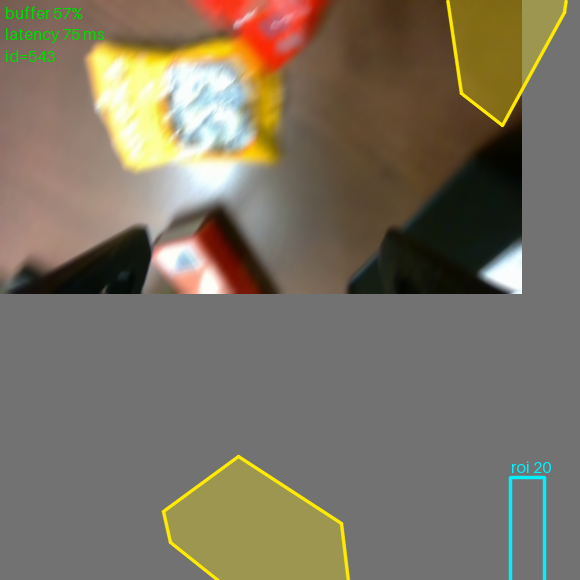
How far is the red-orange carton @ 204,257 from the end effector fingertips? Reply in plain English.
The distance separating the red-orange carton @ 204,257 from the fingertips is 18.7cm.
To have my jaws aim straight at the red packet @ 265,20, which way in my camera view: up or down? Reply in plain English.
For pointing at the red packet @ 265,20, the required shift in the wrist image is up.
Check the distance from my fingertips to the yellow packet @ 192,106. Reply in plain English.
The Euclidean distance from the gripper fingertips to the yellow packet @ 192,106 is 15.0cm.
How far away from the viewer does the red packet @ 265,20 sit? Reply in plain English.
The depth of the red packet @ 265,20 is 18.4cm.
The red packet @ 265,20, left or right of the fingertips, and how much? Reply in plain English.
The horizontal offset in the image from the tool tip to the red packet @ 265,20 is 0.2cm to the right.
